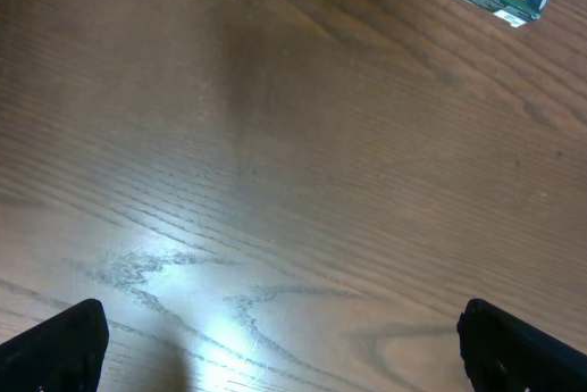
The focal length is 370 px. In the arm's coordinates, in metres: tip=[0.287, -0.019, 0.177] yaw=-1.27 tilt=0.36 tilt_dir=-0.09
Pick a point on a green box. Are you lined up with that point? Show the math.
Green box: pixel (516, 2)
Where the gripper would land: (242, 205)
Offset right in the picture ≈ 0.190 m
Offset up in the picture ≈ 0.147 m
Picture right, in the arm's axes = (cos(yaw), sin(yaw)) = (cos(-1.27), sin(-1.27)) = (0.296, -0.955)
Picture up, in the arm's axes = (-sin(yaw), cos(yaw)) = (0.955, 0.296)
Move = offset right × picture right + offset up × picture up = 0.190 × (0.296, -0.955) + 0.147 × (0.955, 0.296) = (0.197, -0.138) m
Goal = tip + move = (0.287, -0.019) + (0.197, -0.138) = (0.484, -0.157) m
Distance to move = √(0.197² + (-0.138)²) = 0.241 m
Lined up (within 0.02 m)? 0.241 ≥ 0.02, so no
